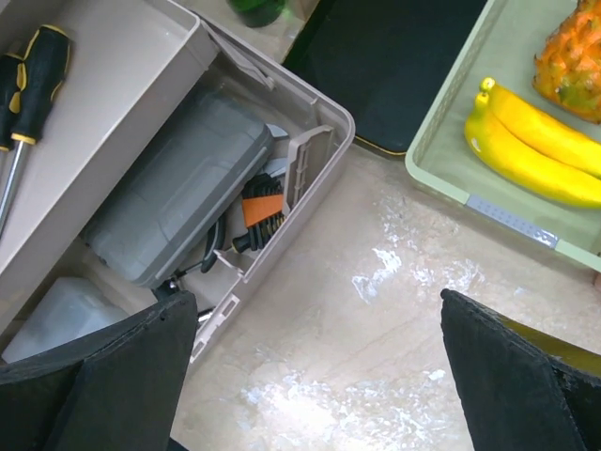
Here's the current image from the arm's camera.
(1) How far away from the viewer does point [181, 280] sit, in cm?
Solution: It's 45.8 cm away.
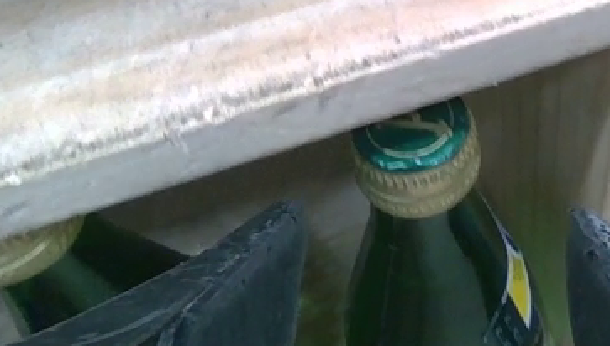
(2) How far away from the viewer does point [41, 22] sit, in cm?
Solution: It's 14.4 cm away.
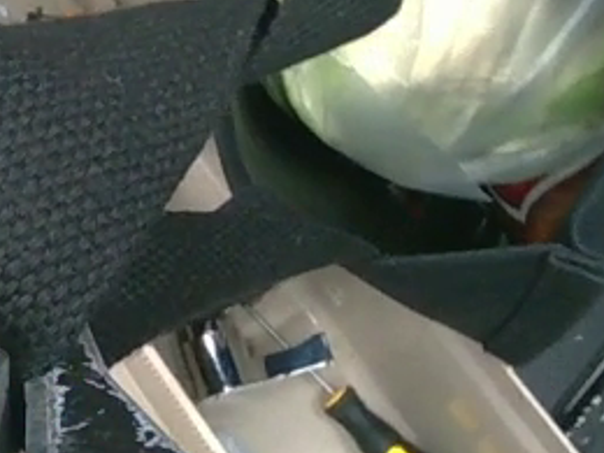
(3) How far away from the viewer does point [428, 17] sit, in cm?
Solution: It's 27.8 cm away.
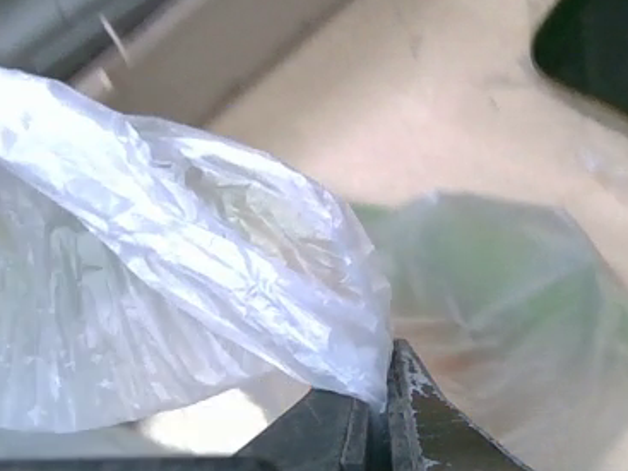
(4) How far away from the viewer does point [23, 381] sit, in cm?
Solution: It's 19.3 cm away.
